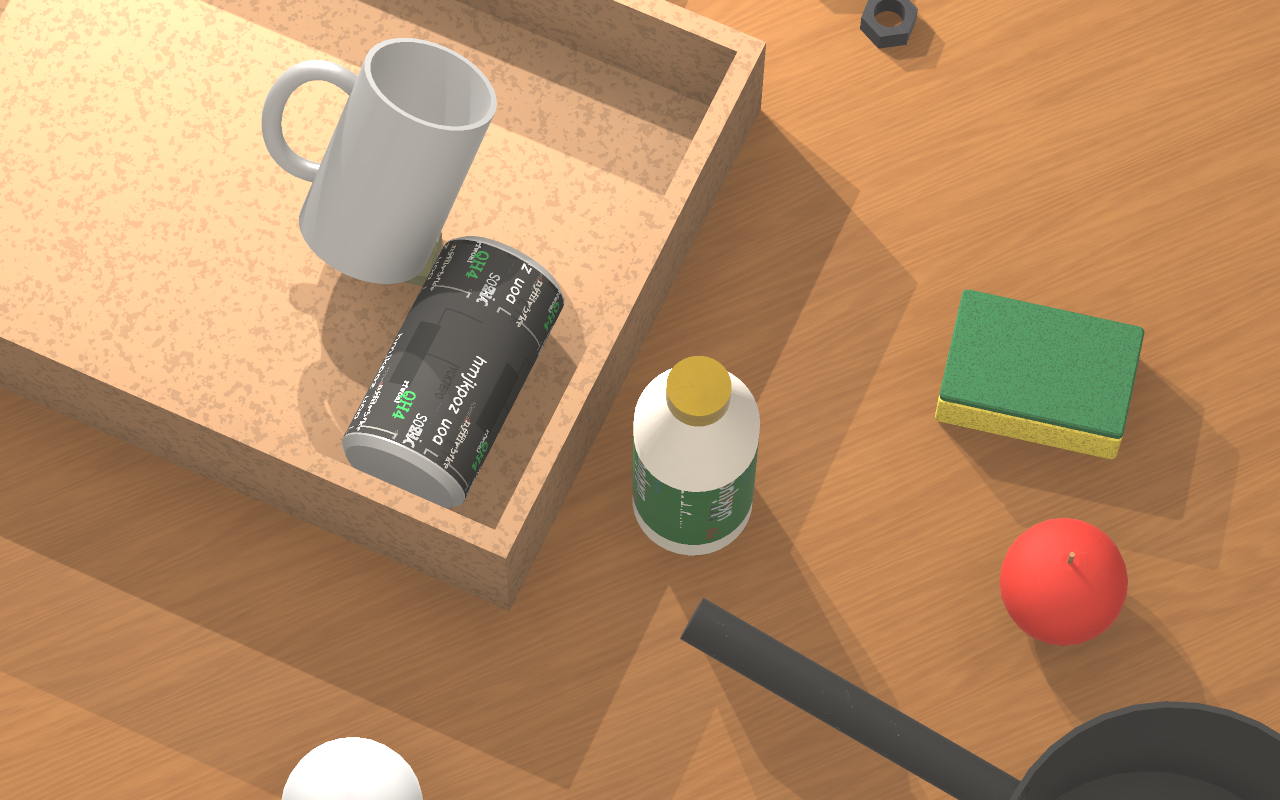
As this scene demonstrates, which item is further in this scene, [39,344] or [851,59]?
[851,59]

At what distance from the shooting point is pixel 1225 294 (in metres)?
2.06

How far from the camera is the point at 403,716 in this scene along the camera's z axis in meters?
1.97

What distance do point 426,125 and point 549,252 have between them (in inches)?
5.62

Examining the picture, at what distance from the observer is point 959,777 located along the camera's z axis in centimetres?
185.7

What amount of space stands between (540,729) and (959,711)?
202mm

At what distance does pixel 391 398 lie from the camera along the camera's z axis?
1.96m

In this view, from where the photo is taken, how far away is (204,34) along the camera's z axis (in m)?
2.10

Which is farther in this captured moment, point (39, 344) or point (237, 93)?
point (237, 93)

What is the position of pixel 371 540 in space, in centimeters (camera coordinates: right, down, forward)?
(-13.1, 6.8, 198.6)

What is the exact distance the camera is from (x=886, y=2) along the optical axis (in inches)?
82.94

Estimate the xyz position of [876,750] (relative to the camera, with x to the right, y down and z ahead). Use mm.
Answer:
(108, 160, 1863)

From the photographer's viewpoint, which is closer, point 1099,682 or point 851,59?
point 1099,682

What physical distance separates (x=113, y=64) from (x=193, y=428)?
24.1cm

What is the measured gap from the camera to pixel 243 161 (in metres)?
2.08

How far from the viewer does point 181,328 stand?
2.04m

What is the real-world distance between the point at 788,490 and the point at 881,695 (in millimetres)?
115
